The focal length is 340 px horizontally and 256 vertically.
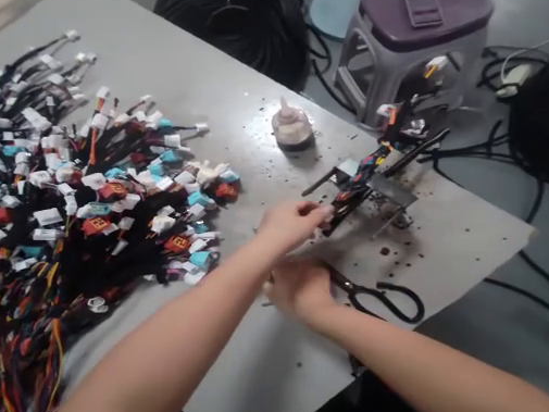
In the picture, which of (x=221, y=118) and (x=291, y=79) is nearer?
(x=221, y=118)

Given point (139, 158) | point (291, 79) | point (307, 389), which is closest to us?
point (307, 389)

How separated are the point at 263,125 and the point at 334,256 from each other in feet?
1.068

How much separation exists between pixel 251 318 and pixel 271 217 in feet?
0.781

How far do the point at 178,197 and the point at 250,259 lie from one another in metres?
0.255

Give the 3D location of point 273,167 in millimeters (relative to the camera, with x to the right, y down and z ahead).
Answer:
(-3, -88, 588)

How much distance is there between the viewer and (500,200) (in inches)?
47.61

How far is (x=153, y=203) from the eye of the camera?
538 mm

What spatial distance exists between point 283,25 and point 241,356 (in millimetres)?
1414

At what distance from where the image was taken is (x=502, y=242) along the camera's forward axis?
0.505 m

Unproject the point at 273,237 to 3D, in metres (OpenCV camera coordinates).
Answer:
(-0.002, 0.046, 0.381)

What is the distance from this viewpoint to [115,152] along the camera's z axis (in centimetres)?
55.9

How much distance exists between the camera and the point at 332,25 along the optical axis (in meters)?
1.508

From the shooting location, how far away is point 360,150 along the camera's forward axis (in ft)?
1.890

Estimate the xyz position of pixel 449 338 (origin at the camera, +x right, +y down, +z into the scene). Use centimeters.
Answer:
(54.2, 54.6, 109.7)

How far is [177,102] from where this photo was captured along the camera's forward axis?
26.51 inches

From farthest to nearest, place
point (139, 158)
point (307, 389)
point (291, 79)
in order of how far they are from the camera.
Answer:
1. point (291, 79)
2. point (139, 158)
3. point (307, 389)

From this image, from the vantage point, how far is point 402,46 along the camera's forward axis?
965mm

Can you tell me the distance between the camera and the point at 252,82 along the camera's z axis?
2.104 feet

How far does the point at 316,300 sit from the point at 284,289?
43mm

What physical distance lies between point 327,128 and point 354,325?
40.8 centimetres
